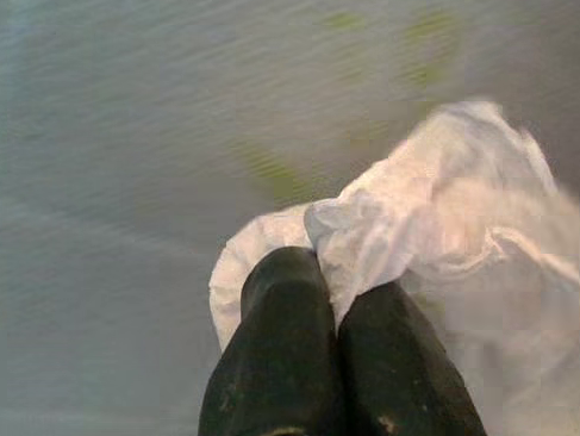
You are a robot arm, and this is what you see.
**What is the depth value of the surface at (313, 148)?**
12.0 cm.

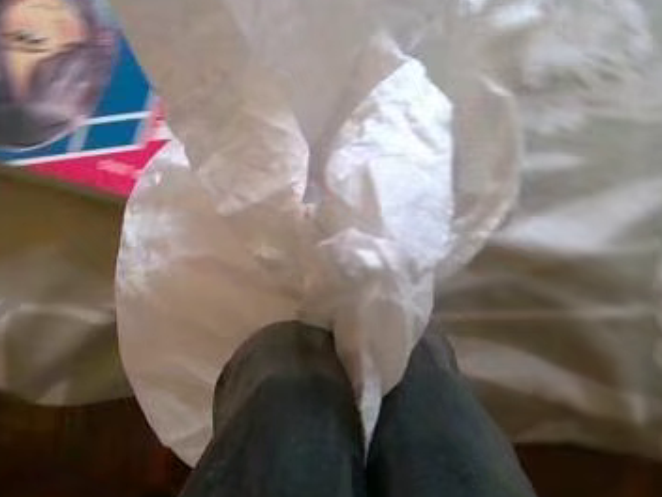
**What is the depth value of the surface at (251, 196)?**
9.4 cm.

